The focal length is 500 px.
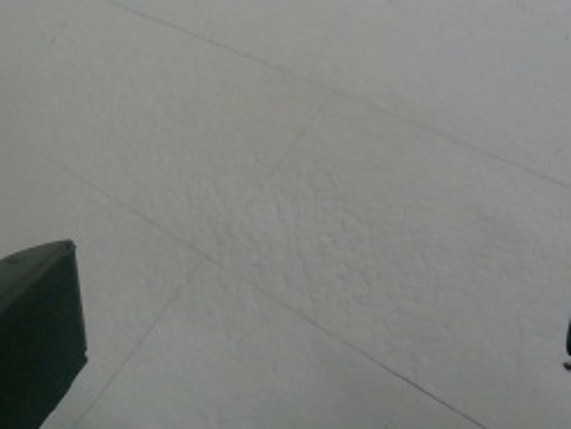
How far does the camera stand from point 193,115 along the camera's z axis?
225 mm

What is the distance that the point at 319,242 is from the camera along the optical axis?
0.188m

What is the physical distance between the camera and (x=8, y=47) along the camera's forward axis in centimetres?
26.4

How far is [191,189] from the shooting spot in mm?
206

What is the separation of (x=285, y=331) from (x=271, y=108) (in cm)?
10.0

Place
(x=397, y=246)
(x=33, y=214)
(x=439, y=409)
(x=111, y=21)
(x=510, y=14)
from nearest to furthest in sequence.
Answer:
(x=439, y=409) → (x=397, y=246) → (x=33, y=214) → (x=510, y=14) → (x=111, y=21)

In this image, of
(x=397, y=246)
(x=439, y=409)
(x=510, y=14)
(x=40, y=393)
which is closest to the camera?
(x=40, y=393)

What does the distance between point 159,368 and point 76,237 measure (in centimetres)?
6.7

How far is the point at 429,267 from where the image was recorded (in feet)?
0.587

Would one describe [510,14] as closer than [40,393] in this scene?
No

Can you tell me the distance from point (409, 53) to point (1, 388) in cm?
21.1

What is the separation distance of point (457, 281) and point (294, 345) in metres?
0.062

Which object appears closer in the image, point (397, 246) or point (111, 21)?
point (397, 246)

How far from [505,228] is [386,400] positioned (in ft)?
0.252

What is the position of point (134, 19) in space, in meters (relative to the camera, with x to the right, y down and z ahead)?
(-0.079, -0.102, 0.261)

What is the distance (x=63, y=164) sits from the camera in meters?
0.221

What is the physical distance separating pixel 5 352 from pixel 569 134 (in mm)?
208

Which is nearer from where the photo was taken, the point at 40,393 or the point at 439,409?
the point at 40,393

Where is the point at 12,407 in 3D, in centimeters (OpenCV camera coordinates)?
(-3.9, 2.8, 7.0)

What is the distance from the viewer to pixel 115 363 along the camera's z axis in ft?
0.573

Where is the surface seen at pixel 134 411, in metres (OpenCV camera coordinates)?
(-0.051, 0.067, 0.166)

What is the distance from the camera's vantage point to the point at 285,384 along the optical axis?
0.541ft

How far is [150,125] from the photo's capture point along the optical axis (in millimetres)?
225
